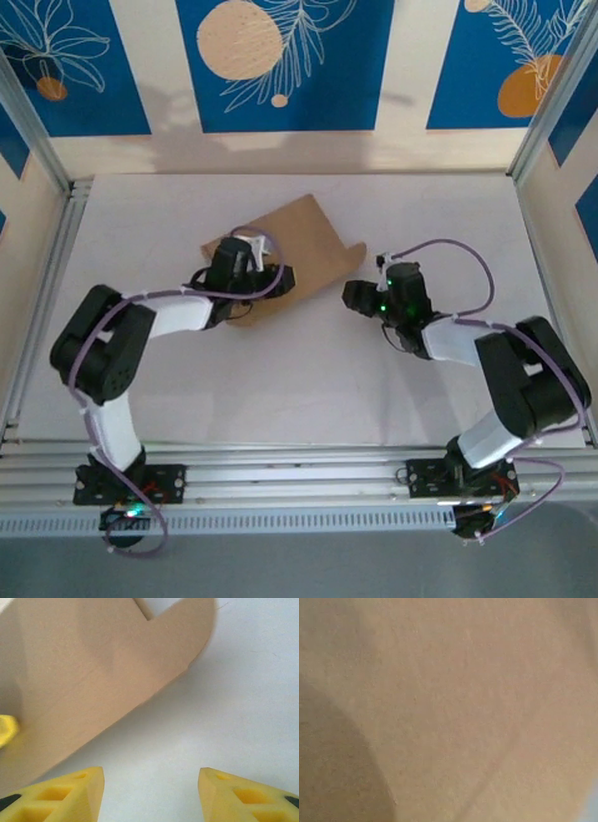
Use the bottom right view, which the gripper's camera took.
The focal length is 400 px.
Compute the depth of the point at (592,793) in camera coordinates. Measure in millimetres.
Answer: about 230 mm
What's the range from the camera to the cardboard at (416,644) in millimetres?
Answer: about 103 mm
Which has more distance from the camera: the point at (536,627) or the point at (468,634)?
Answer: the point at (536,627)
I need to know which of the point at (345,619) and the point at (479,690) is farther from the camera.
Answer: the point at (479,690)
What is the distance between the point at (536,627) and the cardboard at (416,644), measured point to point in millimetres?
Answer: about 55 mm
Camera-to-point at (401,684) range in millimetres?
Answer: about 98 mm
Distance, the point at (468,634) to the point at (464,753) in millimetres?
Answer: about 35 mm
